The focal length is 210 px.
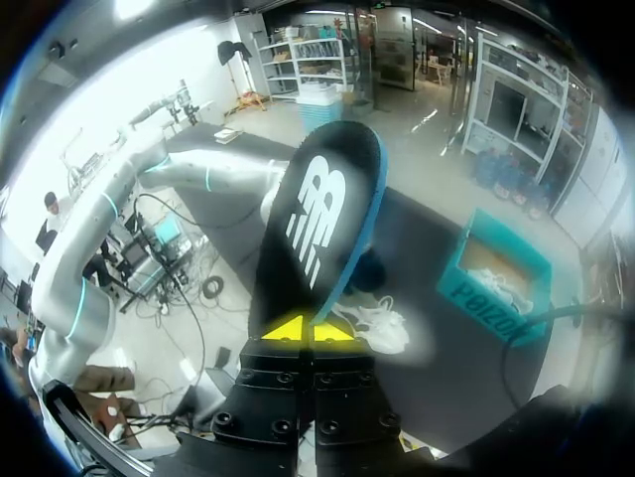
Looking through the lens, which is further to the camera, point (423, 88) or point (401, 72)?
point (423, 88)

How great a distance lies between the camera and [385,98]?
11.510ft

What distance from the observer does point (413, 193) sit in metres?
1.86

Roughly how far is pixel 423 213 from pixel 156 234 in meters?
2.41

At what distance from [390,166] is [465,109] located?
1.55 m

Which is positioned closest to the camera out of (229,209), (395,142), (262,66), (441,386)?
(441,386)

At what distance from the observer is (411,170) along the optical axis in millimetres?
2061

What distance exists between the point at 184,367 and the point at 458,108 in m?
4.17

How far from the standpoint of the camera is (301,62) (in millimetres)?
2960

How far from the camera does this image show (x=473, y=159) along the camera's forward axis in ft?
6.80

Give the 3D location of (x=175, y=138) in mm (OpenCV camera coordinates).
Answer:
(-1621, -1217, 1893)

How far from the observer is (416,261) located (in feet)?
2.08

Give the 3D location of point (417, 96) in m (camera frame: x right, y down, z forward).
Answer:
(2.479, -3.367, 3.586)

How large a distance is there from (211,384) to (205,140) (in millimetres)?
1840

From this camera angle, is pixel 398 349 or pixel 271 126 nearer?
pixel 398 349

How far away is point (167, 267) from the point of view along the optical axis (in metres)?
1.63

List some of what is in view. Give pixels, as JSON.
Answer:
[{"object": "insole", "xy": [317, 220]}]

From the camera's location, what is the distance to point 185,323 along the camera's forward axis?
140.3 cm
